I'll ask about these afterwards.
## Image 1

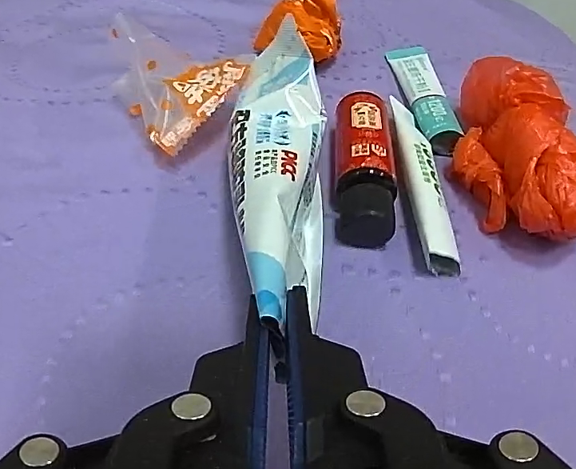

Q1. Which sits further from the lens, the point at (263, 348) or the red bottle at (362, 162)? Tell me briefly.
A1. That would be the red bottle at (362, 162).

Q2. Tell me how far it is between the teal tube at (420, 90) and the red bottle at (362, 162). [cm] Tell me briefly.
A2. Somewhere around 8.2 centimetres.

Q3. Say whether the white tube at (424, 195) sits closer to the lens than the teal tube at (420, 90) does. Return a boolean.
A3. True

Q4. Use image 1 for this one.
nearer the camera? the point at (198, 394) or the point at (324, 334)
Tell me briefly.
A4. That would be the point at (198, 394).

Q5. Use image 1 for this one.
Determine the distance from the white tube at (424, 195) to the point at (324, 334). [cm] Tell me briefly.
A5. The distance is about 6.6 centimetres.

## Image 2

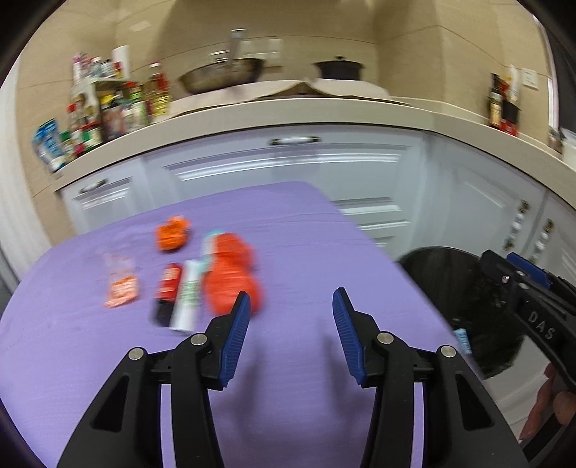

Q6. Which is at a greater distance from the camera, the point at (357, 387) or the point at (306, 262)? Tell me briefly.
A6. My answer is the point at (306, 262).

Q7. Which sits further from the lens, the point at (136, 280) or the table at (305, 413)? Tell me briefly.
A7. the point at (136, 280)

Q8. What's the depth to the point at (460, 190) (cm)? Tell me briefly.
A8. Approximately 45.2 centimetres.

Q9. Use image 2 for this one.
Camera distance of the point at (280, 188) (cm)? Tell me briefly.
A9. 42.3 centimetres.

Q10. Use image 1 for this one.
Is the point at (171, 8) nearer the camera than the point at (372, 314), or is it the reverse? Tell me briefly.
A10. The point at (372, 314) is nearer the lens.

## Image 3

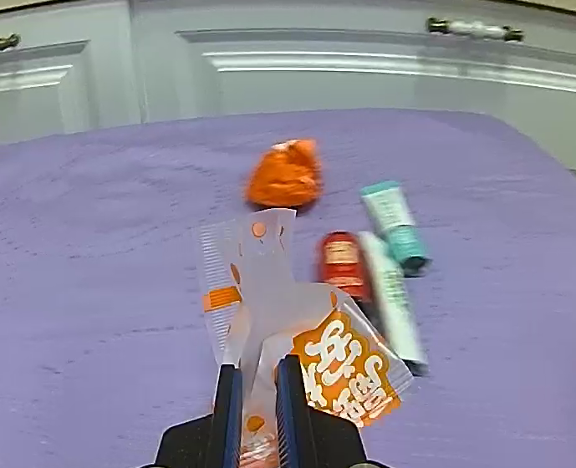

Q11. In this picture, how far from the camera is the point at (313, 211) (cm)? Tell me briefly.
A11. I'd estimate 33.1 centimetres.

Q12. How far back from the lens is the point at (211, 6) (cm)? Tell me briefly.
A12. Around 52.6 centimetres.

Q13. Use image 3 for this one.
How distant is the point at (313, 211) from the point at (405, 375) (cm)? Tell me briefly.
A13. Looks like 20.7 centimetres.

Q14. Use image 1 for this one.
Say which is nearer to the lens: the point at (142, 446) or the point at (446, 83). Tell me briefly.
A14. The point at (142, 446) is closer.

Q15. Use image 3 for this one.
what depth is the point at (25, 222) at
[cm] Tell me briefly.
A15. 32.1 centimetres from the camera.

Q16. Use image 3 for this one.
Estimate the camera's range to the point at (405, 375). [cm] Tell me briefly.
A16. Close to 13.2 centimetres.

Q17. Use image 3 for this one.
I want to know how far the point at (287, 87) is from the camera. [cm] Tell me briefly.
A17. 58.6 centimetres from the camera.

